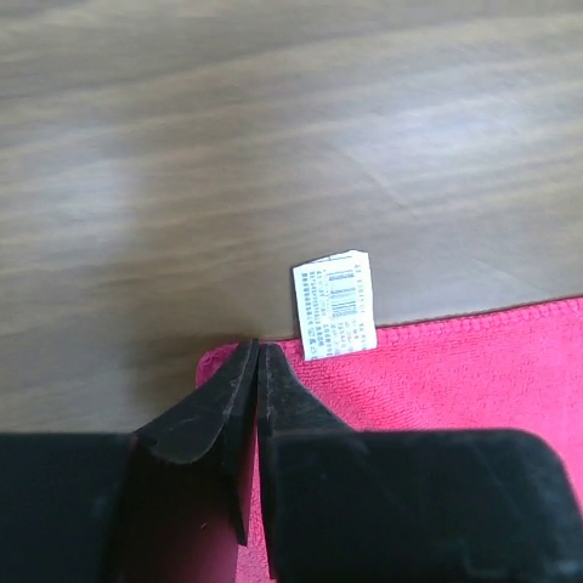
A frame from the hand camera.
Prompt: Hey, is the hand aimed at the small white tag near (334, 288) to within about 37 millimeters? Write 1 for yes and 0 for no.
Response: 1

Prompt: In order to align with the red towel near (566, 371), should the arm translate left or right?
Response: From what I can see, right.

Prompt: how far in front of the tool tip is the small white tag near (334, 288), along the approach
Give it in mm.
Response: 17 millimeters or so.

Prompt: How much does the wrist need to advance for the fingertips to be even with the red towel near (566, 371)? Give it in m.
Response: 0.010 meters ahead.

